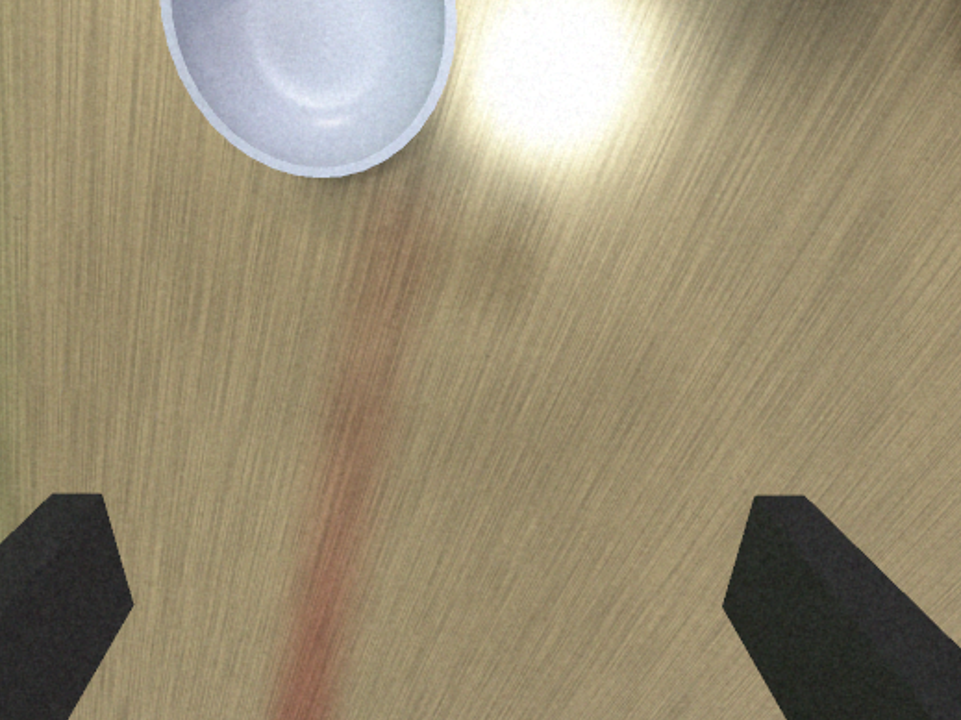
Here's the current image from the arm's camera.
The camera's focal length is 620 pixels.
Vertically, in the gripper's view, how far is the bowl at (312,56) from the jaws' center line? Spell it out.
Seventy-eight millimetres up.
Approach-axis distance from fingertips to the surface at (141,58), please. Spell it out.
One hundred forty-three millimetres.
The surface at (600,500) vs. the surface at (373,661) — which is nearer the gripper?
The surface at (600,500).
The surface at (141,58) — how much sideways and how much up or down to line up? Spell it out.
Ninety millimetres to the left, seventy-seven millimetres up.
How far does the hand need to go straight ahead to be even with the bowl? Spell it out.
One hundred thirty-nine millimetres.
